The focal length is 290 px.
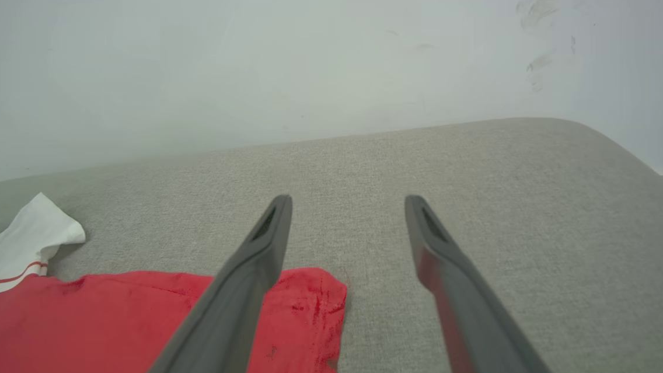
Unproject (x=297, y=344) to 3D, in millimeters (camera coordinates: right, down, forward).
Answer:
(-21, 100, 182)

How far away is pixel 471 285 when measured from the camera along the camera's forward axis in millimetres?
68

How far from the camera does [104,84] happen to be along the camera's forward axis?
0.536m

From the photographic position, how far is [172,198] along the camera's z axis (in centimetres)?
33.7

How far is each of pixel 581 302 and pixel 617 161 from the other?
8.03 inches

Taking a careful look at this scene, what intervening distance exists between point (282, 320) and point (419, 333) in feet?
0.298

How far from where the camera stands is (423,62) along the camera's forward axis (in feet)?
1.590

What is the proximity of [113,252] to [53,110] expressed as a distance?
1.655 feet

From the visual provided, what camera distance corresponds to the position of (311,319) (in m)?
0.191

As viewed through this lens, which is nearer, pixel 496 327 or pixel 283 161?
pixel 496 327

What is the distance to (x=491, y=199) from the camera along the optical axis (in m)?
0.260

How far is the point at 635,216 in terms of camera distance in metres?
0.223

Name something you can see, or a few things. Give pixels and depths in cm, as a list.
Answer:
- pale wall (264, 68): 50.5 cm

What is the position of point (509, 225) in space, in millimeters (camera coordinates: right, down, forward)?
(151, 33, 234)

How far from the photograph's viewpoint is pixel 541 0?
1.366 feet

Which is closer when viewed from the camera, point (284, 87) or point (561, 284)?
point (561, 284)

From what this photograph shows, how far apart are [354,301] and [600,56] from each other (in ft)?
1.971

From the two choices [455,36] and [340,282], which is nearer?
[340,282]
